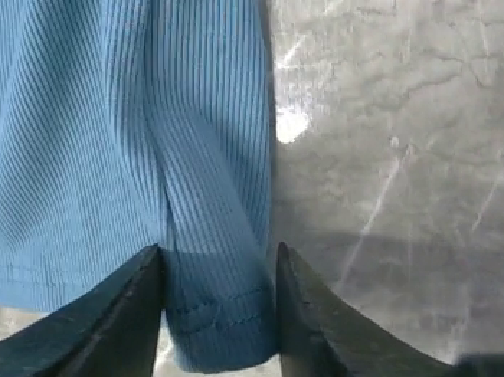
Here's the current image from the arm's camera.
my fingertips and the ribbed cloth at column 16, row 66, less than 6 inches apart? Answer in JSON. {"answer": true}
